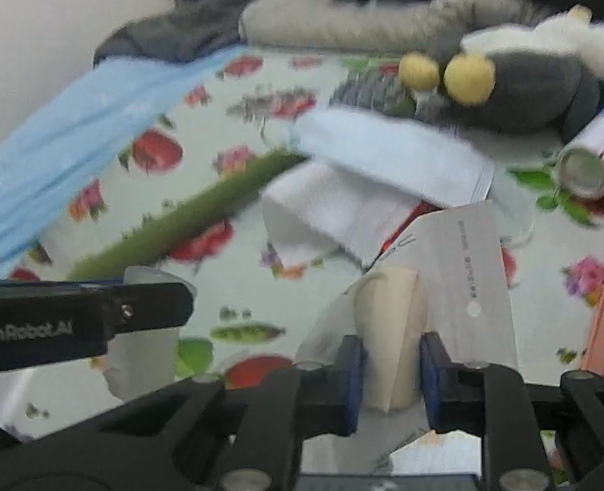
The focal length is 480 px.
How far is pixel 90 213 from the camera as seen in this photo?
46.6 cm

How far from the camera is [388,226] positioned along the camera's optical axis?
1.243 ft

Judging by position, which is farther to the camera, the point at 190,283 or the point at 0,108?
the point at 0,108

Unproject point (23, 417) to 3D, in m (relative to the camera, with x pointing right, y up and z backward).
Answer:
(-0.236, -0.140, -0.325)

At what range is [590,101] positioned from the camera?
444mm

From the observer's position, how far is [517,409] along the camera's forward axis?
0.242 ft

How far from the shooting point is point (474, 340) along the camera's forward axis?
148 mm

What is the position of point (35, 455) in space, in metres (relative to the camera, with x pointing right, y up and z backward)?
(-0.043, -0.032, -0.060)

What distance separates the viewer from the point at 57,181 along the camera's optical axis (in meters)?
0.587

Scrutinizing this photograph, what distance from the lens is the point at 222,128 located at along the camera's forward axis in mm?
606

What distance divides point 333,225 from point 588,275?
0.707 ft

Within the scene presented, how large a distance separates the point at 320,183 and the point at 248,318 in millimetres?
127

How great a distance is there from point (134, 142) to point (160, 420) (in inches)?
20.43

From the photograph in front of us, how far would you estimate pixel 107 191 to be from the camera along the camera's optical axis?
49.1cm

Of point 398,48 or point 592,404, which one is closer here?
point 592,404

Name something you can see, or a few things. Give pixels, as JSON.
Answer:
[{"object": "clear pouch", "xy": [463, 272]}]

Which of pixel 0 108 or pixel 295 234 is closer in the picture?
pixel 295 234

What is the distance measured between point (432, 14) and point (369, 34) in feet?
0.350
